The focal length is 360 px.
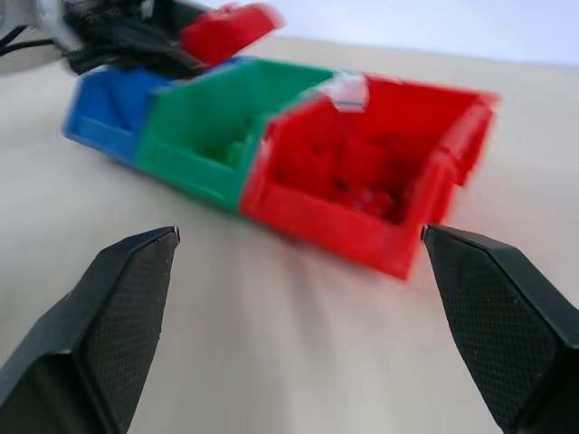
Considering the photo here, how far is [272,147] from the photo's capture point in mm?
247

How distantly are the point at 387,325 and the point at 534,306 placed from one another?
0.478 feet

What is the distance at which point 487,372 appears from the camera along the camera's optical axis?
2.86 inches

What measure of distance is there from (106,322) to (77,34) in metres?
0.239

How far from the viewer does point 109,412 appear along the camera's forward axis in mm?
61

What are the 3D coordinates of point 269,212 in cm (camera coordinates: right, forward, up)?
(-1.1, 25.0, 0.2)

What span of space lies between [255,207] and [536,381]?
20.5cm

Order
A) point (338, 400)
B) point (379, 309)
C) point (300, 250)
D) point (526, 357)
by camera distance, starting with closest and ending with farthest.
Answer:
point (526, 357)
point (338, 400)
point (379, 309)
point (300, 250)

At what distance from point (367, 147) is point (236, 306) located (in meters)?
0.153

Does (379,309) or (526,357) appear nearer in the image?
(526,357)

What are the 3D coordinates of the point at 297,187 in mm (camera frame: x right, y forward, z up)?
(9, 265, 21)

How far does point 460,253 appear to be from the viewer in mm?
84

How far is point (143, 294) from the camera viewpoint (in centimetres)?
7.7

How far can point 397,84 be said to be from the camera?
0.302 m

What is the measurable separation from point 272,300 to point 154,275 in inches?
5.79

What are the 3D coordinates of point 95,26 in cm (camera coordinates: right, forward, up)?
(-12.2, 22.7, 12.2)

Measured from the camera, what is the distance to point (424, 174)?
195 millimetres

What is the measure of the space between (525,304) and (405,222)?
137 mm

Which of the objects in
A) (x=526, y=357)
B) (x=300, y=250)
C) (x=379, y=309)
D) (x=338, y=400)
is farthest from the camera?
(x=300, y=250)

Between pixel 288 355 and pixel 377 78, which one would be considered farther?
pixel 377 78

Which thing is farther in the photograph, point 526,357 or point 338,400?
point 338,400

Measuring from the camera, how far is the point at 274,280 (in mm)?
237

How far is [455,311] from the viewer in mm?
85
